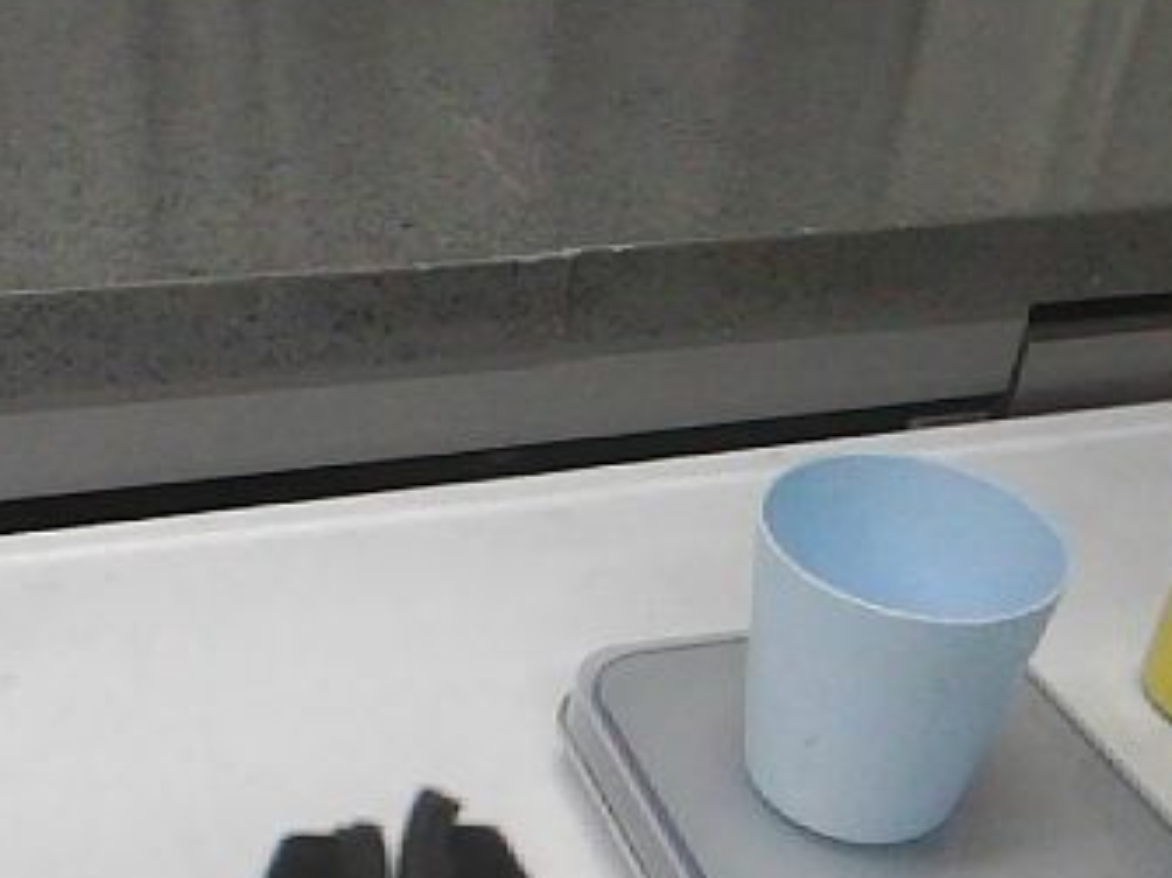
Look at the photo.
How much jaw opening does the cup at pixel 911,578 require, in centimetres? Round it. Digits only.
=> 6
